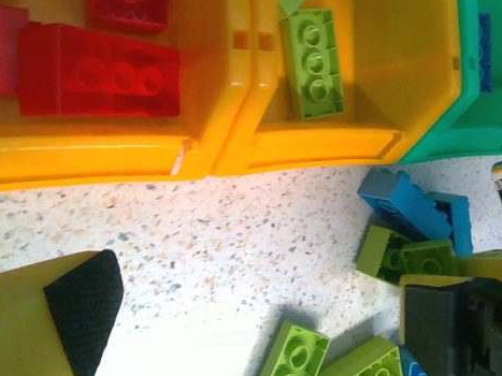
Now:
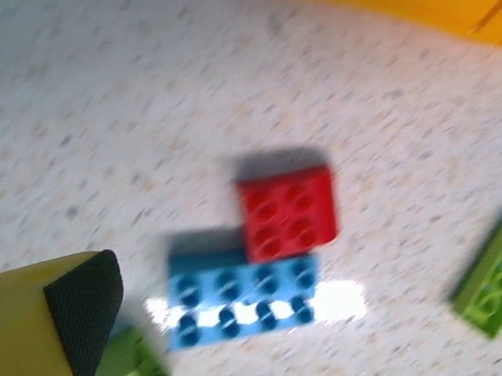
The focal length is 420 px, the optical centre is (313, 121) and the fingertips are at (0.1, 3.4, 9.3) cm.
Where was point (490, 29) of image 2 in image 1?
[190, 169]
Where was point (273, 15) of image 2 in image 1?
out of view
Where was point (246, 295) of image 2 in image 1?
out of view
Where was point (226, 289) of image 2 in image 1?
out of view
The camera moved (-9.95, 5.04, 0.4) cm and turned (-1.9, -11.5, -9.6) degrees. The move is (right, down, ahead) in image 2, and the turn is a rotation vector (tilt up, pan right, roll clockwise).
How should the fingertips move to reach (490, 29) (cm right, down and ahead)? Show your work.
Same point in image 1: (190, 169)
Lens distortion: small
With the camera's turn undone = (190, 169) rotated by (1.9, 11.5, 9.6) degrees = (273, 140)
Disparity in x = 273 - 490 = -217 px
Pixels from centre = 273 - 313 = -40 px
Depth = (focal length × move right - pixels from centre × move ahead) / disparity = (420 × (-9.95) - (-40) × 0.4) / (-217) = (-4179 - (-16)) / (-217) = -4163 / (-217) = 19.2 cm
Right of the camera = (x - centre x) × depth / focal length = (490 - 313) × 19.2 / 420 = 8.1 cm
Down from the camera = (y - centre y) × depth / focal length = (29 - 121) × 19.2 / 420 = -4.2 cm
Offset = (right, down, depth) - fingertips = (8.1, -4.2, 19.2) - (0.1, 3.4, 9.3) = (8.0, -7.6, 9.9) cm
Would closing now pinch that exact spot? no
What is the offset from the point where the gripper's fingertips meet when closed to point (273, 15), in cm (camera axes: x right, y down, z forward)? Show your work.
Same point in image 1: out of view, so can't triangulate
Estimated depth ≈ 18.9 cm
Right of the camera = (x - centre x) × depth / focal length = (273 - 313) × 18.9 / 420 = -1.8 cm
Down from the camera = (y - centre y) × depth / focal length = (15 - 121) × 18.9 / 420 = -4.8 cm
Offset = (right, down, depth) - fingertips = (-1.8, -4.8, 18.9) - (0.1, 3.4, 9.3) = (-1.9, -8.2, 9.6) cm
Would closing now pinch that exact spot? no
